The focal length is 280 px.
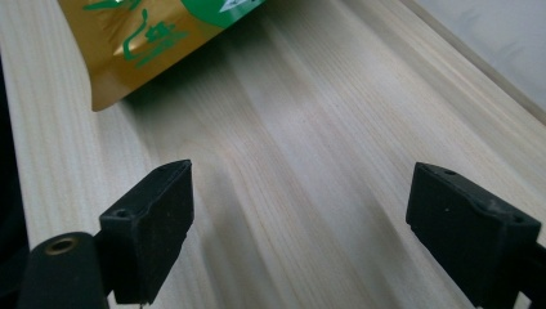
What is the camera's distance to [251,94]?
0.456ft

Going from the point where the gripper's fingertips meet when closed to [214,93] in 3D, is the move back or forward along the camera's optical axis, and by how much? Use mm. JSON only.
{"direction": "forward", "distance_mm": 28}

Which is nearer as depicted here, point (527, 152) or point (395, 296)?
point (395, 296)

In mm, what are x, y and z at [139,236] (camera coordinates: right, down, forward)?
(-29, 18, 61)

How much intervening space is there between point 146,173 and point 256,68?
0.07 meters

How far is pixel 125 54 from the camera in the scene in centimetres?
11.8

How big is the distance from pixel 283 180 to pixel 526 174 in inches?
4.07

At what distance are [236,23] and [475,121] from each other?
0.13 m

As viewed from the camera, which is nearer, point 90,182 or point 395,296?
point 395,296

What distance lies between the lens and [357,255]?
0.350 feet

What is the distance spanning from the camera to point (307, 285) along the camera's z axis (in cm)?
10.2

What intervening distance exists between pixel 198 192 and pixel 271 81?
0.07 m

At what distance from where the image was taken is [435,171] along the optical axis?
8.0 cm

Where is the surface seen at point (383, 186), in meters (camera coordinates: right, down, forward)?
(0.047, 0.013, 0.118)

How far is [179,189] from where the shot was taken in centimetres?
8.1

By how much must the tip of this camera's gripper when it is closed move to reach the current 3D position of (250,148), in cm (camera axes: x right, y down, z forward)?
(-1.9, -0.9, 1.4)

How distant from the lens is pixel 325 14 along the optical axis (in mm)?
162

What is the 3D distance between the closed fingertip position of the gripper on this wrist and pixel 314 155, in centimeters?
1.7

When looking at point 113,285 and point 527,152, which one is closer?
point 113,285

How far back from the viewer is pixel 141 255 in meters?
0.06

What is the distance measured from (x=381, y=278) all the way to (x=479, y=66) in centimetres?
11.9

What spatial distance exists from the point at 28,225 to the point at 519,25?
219 mm

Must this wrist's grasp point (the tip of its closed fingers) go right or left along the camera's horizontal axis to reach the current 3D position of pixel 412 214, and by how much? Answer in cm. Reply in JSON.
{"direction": "right", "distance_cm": 4.3}

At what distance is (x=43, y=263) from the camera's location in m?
0.05

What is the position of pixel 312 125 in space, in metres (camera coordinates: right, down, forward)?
(0.018, -0.013, 0.131)

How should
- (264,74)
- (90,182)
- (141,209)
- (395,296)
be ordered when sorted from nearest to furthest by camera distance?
(141,209) → (395,296) → (90,182) → (264,74)

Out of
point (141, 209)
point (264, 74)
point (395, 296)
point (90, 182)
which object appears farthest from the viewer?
point (264, 74)
